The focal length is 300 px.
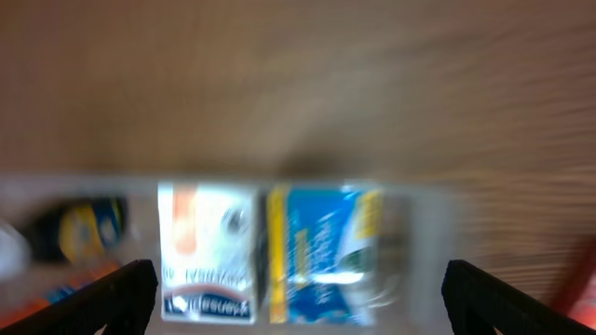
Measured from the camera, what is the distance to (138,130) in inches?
11.36

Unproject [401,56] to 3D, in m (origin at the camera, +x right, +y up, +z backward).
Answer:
(0.095, 0.098, -0.267)

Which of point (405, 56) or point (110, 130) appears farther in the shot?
point (110, 130)

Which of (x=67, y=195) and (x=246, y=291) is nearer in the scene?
(x=246, y=291)

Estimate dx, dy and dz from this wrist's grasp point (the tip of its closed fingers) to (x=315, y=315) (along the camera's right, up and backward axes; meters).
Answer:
(0.016, -0.086, -0.147)

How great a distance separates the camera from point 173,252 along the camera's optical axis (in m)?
0.245

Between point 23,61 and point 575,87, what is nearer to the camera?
point 575,87

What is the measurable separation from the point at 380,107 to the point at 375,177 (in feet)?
0.206

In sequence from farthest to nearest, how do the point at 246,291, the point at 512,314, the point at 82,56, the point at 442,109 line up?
the point at 82,56 > the point at 442,109 > the point at 246,291 > the point at 512,314

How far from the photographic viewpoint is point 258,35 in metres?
0.277

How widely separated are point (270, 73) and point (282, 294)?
192 mm

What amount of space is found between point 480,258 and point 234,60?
287 mm

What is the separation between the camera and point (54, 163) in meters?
0.296

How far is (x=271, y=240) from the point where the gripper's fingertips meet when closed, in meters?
0.149

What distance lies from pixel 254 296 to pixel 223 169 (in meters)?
0.115

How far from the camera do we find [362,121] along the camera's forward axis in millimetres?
272

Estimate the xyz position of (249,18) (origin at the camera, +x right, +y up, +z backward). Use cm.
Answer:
(-4.2, 13.6, -27.7)

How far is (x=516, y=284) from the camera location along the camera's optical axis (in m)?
0.266

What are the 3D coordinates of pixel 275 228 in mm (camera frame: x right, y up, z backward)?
(-16, -49, -239)

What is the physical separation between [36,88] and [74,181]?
99 mm

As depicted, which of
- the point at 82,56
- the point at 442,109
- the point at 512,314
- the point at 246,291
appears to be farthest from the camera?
the point at 82,56

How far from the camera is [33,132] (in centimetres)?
29.7

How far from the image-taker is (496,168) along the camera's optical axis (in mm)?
264

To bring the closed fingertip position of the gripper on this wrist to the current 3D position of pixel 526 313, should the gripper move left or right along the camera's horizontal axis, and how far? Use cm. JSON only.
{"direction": "right", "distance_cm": 4.7}

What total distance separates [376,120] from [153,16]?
0.759 feet

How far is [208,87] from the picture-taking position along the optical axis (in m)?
0.282

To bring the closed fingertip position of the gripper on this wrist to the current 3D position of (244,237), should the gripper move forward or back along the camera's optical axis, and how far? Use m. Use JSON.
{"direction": "forward", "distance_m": 0.144}
